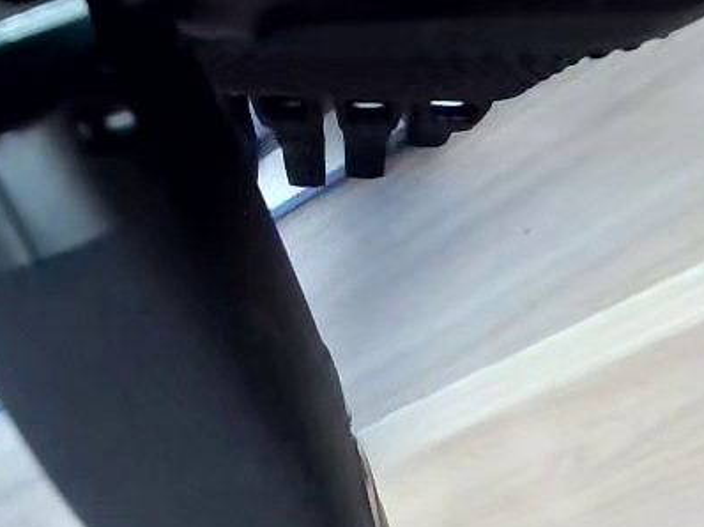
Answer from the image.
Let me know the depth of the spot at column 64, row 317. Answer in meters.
About 0.052 meters.
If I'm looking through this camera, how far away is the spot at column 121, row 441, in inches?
About 2.4 inches.
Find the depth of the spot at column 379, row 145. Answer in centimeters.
About 14.2 centimeters.
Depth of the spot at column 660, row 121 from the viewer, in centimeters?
About 13.0 centimeters.
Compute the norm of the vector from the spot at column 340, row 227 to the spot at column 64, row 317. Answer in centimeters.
About 12.6 centimeters.
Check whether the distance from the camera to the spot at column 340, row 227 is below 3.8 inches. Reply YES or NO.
NO.
